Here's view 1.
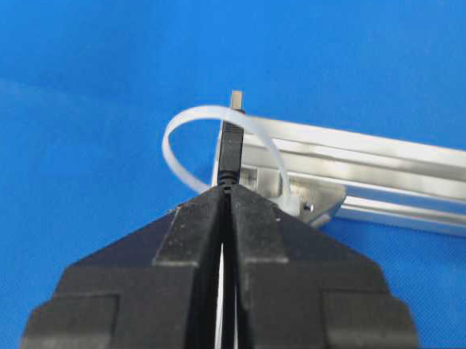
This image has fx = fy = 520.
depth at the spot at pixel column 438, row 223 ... 226 mm
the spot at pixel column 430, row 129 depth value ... 266 mm
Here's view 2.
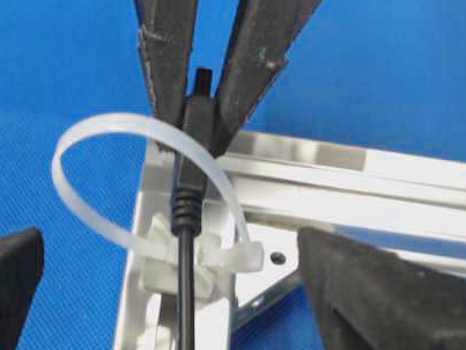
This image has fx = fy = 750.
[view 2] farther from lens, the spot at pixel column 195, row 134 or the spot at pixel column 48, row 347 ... the spot at pixel column 48, row 347
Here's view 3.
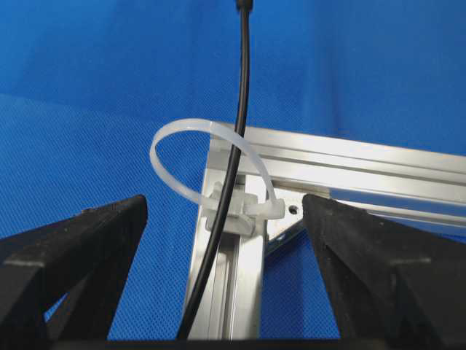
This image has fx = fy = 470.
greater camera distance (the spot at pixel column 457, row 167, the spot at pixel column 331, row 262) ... the spot at pixel column 457, row 167
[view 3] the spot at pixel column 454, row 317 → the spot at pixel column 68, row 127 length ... 206 mm
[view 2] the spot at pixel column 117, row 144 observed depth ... 239 mm
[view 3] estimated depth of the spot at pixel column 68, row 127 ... 239 mm
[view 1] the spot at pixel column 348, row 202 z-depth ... 223 mm
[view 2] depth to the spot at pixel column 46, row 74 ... 252 mm
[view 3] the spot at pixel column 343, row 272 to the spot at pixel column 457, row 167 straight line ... 112 mm
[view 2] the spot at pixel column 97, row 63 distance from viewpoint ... 258 mm
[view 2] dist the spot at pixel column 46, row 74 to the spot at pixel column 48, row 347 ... 97 mm
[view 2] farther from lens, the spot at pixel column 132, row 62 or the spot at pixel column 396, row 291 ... the spot at pixel column 132, row 62
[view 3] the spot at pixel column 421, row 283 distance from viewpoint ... 83 mm
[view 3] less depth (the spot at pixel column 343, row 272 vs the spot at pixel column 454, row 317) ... the spot at pixel column 454, row 317
